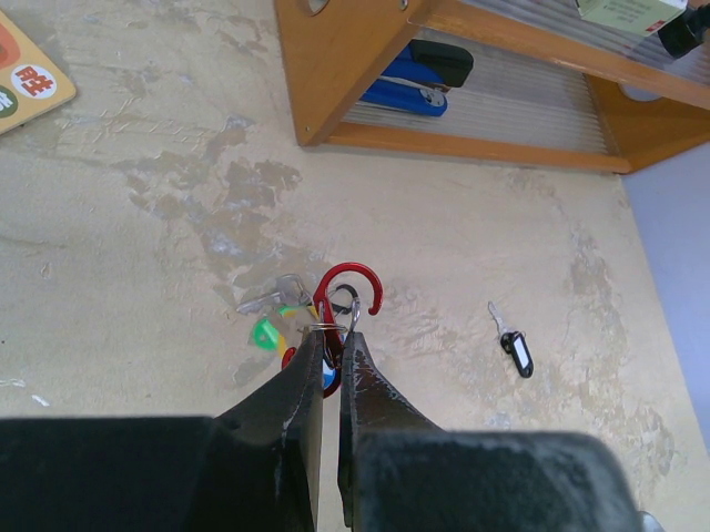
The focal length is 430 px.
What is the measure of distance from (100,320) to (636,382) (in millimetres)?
558

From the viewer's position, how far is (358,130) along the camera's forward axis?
0.361 metres

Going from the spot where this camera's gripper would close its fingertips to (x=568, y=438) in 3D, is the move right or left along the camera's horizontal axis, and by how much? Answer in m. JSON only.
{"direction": "right", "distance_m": 0.024}

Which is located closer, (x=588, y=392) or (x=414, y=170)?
(x=414, y=170)

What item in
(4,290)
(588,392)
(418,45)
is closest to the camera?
(4,290)

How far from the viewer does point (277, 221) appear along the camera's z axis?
13.08 inches

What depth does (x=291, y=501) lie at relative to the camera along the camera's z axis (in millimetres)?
57

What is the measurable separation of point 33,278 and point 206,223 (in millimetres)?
106

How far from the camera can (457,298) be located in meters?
0.403

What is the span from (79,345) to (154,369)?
4.4 centimetres

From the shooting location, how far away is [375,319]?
354 millimetres

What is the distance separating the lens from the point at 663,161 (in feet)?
1.852

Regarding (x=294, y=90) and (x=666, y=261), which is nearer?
(x=294, y=90)

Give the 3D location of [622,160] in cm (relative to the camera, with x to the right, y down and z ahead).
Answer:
(35.5, -14.9, 57.8)

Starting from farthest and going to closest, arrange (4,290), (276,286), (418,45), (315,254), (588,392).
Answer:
(588,392)
(418,45)
(315,254)
(276,286)
(4,290)

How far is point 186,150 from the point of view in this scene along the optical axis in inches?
12.22

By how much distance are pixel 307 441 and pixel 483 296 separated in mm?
375

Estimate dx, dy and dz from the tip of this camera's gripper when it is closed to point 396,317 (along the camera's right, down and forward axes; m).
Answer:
(0.038, 0.015, 0.216)

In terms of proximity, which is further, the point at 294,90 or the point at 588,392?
the point at 588,392

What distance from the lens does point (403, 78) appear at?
15.22 inches

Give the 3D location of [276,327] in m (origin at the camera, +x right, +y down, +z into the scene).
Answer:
(-0.060, 0.041, 0.310)

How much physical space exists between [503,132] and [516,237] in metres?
0.128

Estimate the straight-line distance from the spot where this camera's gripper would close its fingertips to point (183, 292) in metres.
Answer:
0.176

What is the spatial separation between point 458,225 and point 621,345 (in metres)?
0.270

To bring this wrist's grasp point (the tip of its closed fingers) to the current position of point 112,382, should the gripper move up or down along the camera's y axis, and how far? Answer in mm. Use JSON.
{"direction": "down", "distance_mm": 42}

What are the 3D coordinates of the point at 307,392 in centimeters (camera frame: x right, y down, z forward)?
(-1.1, 2.6, 9.1)

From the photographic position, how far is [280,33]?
0.375 meters
